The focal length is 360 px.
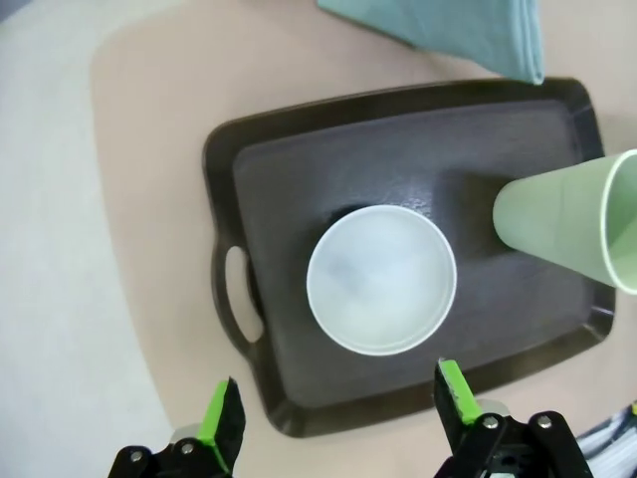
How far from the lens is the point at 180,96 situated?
0.29 m

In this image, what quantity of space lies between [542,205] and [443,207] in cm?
10.3

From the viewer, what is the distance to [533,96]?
1.040ft

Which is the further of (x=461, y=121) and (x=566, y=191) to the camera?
(x=461, y=121)

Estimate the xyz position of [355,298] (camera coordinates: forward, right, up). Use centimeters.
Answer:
(31.5, 3.8, -4.6)

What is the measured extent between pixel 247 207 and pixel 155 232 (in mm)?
85

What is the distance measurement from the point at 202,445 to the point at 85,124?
312mm

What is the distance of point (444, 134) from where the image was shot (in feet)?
1.04

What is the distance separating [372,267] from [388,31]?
22.1 cm

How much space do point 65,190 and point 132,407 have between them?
226mm

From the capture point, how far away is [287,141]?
301 millimetres

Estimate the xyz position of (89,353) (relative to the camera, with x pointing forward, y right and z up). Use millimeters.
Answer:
(303, -224, -107)

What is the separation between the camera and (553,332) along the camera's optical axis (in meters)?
0.36

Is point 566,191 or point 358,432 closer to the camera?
point 566,191

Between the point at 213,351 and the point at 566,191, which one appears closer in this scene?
the point at 566,191

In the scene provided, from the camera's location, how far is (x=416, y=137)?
314 millimetres

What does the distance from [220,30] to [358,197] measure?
201mm

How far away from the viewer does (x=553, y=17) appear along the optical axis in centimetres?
31.7

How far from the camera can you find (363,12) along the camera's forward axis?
0.28m

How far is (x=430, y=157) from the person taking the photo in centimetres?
31.7

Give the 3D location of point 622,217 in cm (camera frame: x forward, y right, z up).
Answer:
(19.5, 22.7, 2.1)
